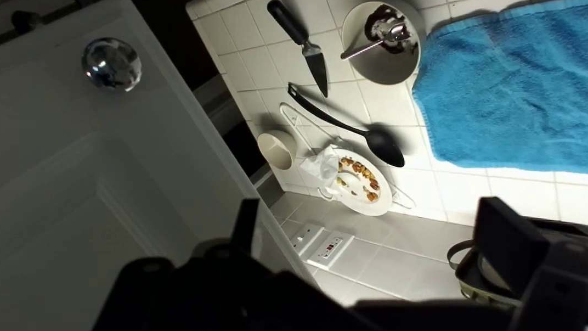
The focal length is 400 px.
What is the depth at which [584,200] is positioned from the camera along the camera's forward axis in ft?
2.24

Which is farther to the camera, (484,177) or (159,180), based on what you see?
(484,177)

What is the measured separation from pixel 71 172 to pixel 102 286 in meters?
0.07

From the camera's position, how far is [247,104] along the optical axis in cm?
115.2

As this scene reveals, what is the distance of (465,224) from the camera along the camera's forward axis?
0.91 m

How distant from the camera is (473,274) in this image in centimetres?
73.8

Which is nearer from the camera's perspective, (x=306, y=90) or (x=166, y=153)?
(x=166, y=153)

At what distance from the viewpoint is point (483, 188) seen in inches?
31.54

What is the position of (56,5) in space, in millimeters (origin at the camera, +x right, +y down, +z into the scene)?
(-914, -616, 1546)

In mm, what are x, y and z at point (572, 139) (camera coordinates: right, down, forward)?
(431, -41, 623)

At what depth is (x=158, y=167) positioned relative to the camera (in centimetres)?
25.5

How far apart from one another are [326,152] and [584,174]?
524mm

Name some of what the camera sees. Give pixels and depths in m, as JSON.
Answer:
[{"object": "knob", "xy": [112, 64], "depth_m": 0.232}, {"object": "door", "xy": [61, 192], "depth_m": 0.221}]

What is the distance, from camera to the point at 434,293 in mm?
802

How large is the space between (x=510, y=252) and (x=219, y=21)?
97.4cm

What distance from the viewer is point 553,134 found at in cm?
63.5

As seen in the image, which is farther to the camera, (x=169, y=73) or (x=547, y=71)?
(x=547, y=71)

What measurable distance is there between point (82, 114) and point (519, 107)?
0.64 metres
